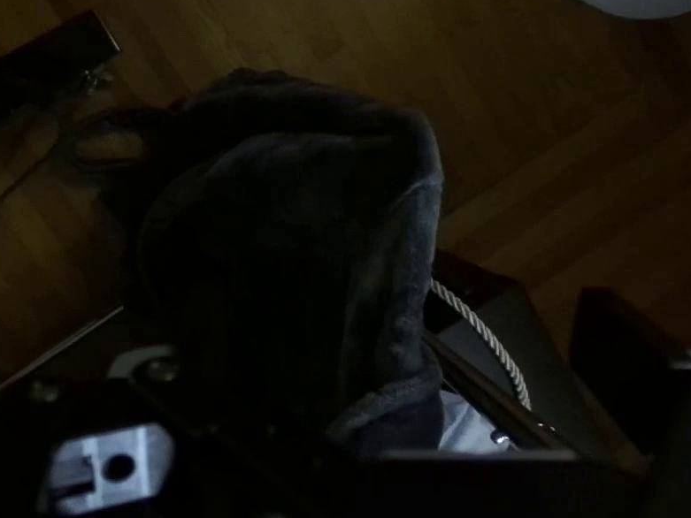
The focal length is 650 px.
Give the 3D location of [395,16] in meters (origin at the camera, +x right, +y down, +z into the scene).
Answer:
(0.085, -0.426, 1.140)

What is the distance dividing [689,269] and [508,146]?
44.0 cm

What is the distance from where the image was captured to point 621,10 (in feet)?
4.092

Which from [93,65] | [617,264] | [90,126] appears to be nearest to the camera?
[93,65]

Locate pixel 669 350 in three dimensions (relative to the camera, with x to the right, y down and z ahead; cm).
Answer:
(6.2, 1.8, 13.4)

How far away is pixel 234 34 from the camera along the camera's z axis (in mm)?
1075

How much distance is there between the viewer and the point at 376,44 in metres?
1.137

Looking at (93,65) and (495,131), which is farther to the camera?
(495,131)

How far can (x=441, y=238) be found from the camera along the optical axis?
120.8 centimetres

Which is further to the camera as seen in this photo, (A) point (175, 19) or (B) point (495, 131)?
(B) point (495, 131)

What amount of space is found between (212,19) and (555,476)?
1.088 metres

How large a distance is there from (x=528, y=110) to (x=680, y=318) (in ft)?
1.682

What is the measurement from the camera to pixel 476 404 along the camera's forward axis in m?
0.511

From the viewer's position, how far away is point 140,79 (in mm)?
1048

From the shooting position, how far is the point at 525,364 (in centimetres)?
77.8

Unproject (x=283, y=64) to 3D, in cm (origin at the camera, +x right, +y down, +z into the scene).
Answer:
(-10.7, -33.6, 110.2)

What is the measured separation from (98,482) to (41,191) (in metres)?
1.040

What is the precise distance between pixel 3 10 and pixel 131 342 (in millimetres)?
584

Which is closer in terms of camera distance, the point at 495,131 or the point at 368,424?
the point at 368,424

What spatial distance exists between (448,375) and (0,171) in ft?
2.714

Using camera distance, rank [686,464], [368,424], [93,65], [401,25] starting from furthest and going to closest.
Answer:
[401,25]
[93,65]
[368,424]
[686,464]

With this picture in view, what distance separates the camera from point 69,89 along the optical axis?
39.03 inches

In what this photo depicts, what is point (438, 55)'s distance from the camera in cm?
116.6
